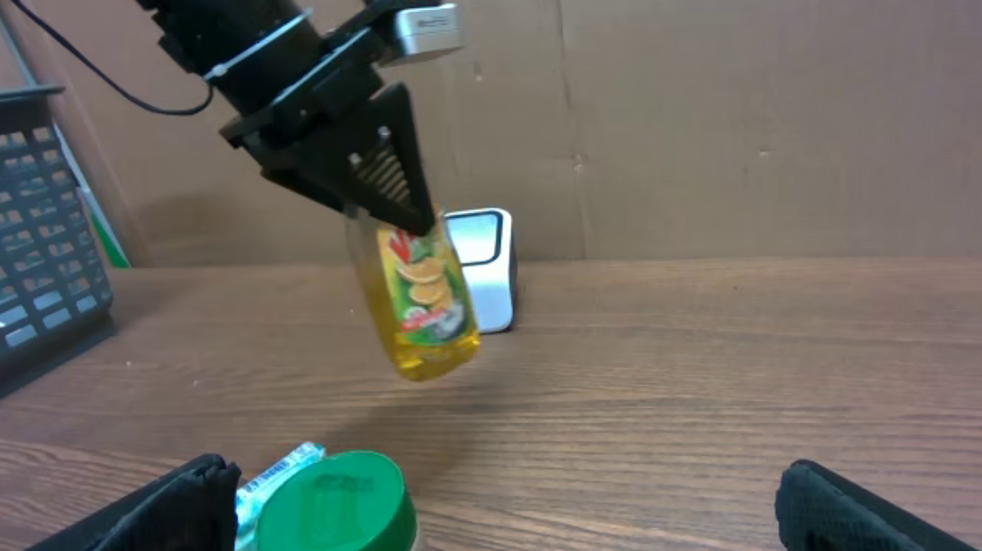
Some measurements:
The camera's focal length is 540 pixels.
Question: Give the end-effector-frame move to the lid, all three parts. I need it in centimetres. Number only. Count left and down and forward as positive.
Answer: [+7.8, +11.5, +9.0]

